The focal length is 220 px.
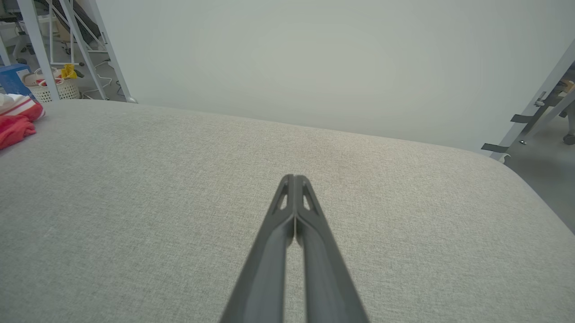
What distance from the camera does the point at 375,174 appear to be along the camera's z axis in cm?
33.3

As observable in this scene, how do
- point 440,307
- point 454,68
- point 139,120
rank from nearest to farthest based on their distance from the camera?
1. point 440,307
2. point 139,120
3. point 454,68

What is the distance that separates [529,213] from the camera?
0.301 meters

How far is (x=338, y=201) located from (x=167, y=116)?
0.376 metres

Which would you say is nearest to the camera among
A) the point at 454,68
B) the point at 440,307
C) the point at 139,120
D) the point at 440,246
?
the point at 440,307

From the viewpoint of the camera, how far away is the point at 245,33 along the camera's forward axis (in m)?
0.552

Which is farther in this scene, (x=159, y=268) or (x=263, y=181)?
(x=263, y=181)

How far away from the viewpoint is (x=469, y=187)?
1.077ft

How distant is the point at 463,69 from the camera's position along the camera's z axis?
48.0 cm

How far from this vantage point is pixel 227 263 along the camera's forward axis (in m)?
0.212

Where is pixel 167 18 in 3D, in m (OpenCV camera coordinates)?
(-0.319, -0.382, 0.576)

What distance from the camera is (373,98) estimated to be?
0.569m

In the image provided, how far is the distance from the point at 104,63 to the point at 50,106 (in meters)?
1.910

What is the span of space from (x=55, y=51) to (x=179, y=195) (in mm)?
2721

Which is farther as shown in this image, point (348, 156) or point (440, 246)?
point (348, 156)

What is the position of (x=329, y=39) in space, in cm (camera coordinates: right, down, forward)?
(10.0, -28.4, 51.2)

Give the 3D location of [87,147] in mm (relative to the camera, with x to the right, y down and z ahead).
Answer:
(-313, -21, 338)

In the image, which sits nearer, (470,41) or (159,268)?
(159,268)

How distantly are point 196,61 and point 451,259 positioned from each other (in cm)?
71.2

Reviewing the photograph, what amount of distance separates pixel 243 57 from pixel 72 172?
0.455 metres

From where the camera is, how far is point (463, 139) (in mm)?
580

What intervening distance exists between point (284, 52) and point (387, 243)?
497 mm

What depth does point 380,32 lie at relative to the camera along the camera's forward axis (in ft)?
1.564
